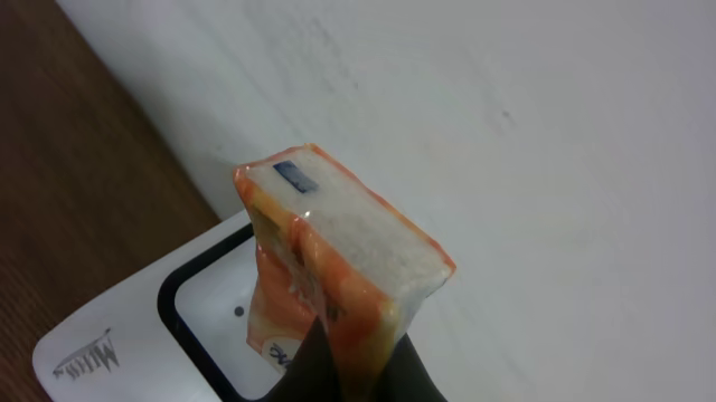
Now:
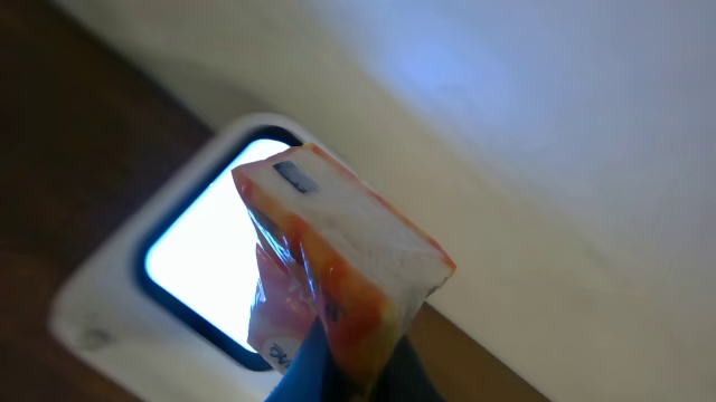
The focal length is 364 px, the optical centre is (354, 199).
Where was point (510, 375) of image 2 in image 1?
out of view
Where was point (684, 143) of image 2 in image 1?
[566, 280]
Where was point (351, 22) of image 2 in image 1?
[356, 148]
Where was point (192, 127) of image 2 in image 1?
[188, 193]
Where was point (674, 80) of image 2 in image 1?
[560, 237]
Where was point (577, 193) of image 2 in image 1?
[497, 308]
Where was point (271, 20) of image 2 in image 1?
[293, 130]
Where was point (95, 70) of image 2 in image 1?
[121, 126]
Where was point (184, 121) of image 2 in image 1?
[182, 186]
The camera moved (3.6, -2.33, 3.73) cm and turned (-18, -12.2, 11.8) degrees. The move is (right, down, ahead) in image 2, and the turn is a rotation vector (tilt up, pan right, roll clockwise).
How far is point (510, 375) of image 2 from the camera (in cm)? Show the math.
Same point in image 1: out of view, so can't triangulate
Estimated depth ≈ 29.7 cm
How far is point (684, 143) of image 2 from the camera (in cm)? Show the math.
Same point in image 1: (566, 280)
Lens distortion: small
Corrected for the turn = (566, 280) rotated by (18, 12.2, -11.8) degrees = (688, 107)
Parallax in y = 107 − 143 = -36 px
Pixels from centre = 107 − 199 = -92 px
Depth = (focal length × move down − pixels from centre × move ahead) / parallax = (364 × (-2.33) − (-92) × 3.73) / (-36) = (-848.12 − (-343.16)) / (-36) = -504.96 / (-36) = 14.0 cm
